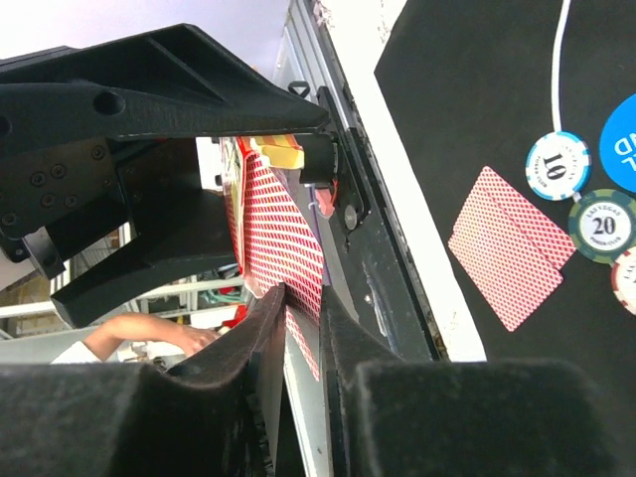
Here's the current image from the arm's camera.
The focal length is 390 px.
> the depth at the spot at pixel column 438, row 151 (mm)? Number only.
328
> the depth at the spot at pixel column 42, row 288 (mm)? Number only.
1971
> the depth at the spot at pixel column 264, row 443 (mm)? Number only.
90
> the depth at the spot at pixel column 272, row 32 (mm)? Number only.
654
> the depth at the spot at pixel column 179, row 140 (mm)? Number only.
202
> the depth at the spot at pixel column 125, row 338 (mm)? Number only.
1028
